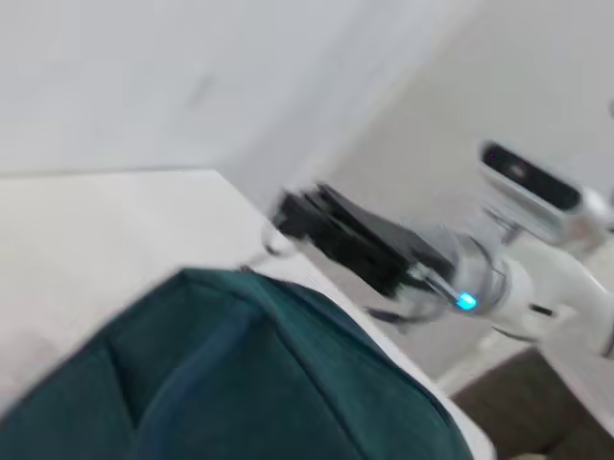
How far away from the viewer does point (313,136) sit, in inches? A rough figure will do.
approximately 50 in
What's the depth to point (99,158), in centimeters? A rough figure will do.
approximately 64 cm
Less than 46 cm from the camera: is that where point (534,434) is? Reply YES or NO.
NO
